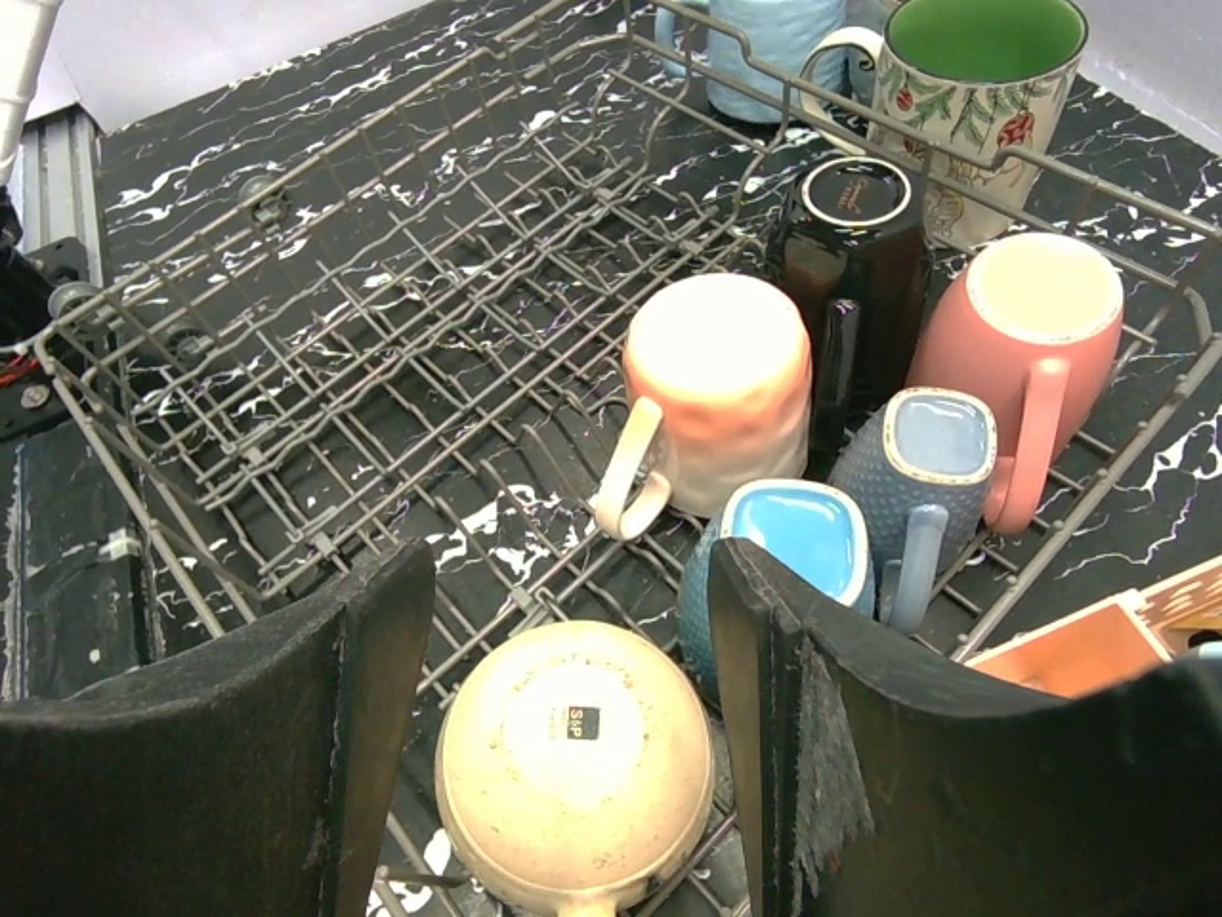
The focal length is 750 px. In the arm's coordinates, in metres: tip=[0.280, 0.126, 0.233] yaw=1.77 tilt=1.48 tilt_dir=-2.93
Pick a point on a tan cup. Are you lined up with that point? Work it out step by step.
Tan cup: at (575, 749)
Where the gripper would land if lowered vertically: (633, 715)
Offset right in the image ≈ -0.018 m
Offset up in the image ≈ -0.011 m
Image right, in the arm's axes = (cos(yaw), sin(yaw)) = (cos(1.77), sin(1.77)) = (-0.198, 0.980)
Image up, in the arm's axes = (-sin(yaw), cos(yaw)) = (-0.980, -0.198)
Move = offset right × image right + offset up × image up = -0.018 × (-0.198, 0.980) + (-0.011) × (-0.980, -0.198) = (0.014, -0.015) m
New position = tip + move = (0.280, 0.126) + (0.014, -0.015) = (0.294, 0.111) m
Distance to move = √(0.014² + (-0.015)²) = 0.021 m
Lined up (within 0.02 m)? 0.021 ≥ 0.02, so no
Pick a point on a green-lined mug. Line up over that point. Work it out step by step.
Green-lined mug: at (999, 62)
Where the gripper would land if lowered vertically: (633, 715)
Offset right in the image ≈ 0.222 m
Offset up in the image ≈ 0.359 m
Image right, in the arm's axes = (cos(yaw), sin(yaw)) = (cos(1.77), sin(1.77)) = (-0.198, 0.980)
Image up, in the arm's axes = (-sin(yaw), cos(yaw)) = (-0.980, -0.198)
Move = offset right × image right + offset up × image up = 0.222 × (-0.198, 0.980) + 0.359 × (-0.980, -0.198) = (-0.396, 0.146) m
New position = tip + move = (0.280, 0.126) + (-0.396, 0.146) = (-0.116, 0.272) m
Distance to move = √((-0.396)² + 0.146²) = 0.422 m
Lined up before the move (within 0.02 m)? 0.422 ≥ 0.02, so no
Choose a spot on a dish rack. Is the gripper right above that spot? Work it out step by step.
Dish rack: at (371, 362)
Where the gripper would land if lowered vertically: (633, 715)
Offset right in the image ≈ -0.173 m
Offset up in the image ≈ 0.261 m
Image right, in the arm's axes = (cos(yaw), sin(yaw)) = (cos(1.77), sin(1.77)) = (-0.198, 0.980)
Image up, in the arm's axes = (-sin(yaw), cos(yaw)) = (-0.980, -0.198)
Move = offset right × image right + offset up × image up = -0.173 × (-0.198, 0.980) + 0.261 × (-0.980, -0.198) = (-0.222, -0.221) m
New position = tip + move = (0.280, 0.126) + (-0.222, -0.221) = (0.058, -0.095) m
Distance to move = √((-0.222)² + (-0.221)²) = 0.313 m
Lined up (within 0.02 m)? 0.313 ≥ 0.02, so no
